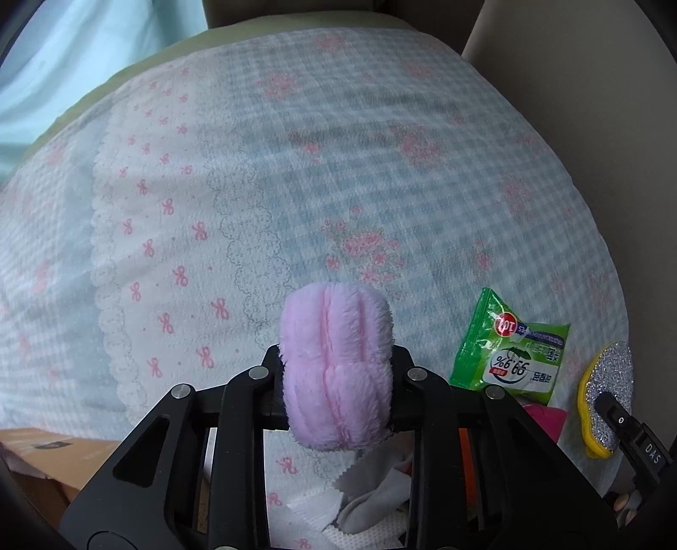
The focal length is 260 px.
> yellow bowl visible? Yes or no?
no
> Is a green wet-wipe packet visible? Yes or no?
yes
> Has the checked floral blanket located at (339, 169) got more than 100 mm of space between it and the camera? Yes or no?
yes
> Where in the image can you see the fluffy pink rolled cloth?
(337, 364)
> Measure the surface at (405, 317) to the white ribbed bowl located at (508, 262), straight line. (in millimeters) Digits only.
not in view
